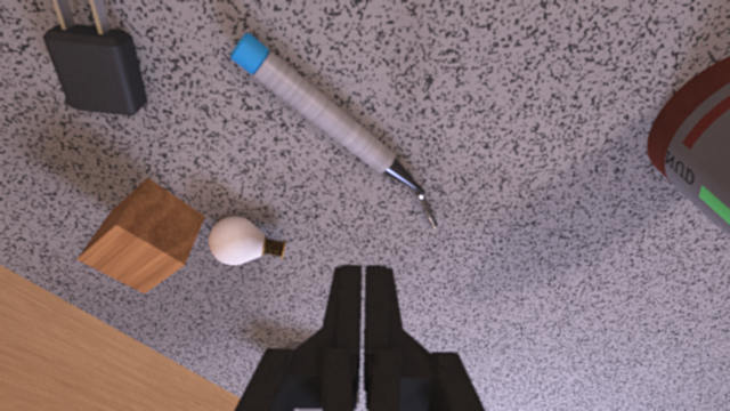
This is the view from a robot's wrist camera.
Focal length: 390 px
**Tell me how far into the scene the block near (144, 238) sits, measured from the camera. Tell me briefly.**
18.1 cm from the camera.

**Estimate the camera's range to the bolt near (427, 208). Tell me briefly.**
21.3 cm.

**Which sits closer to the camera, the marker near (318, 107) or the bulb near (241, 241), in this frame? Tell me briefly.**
The marker is nearer the lens.

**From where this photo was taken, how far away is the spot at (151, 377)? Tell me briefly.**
174.4 cm from the camera.

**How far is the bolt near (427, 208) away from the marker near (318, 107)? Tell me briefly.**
8.4 cm or so.

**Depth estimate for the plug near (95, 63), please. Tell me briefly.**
14.7 cm from the camera.

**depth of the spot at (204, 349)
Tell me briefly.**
Looks like 31.0 cm.

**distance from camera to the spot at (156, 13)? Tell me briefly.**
That's 15.0 cm.

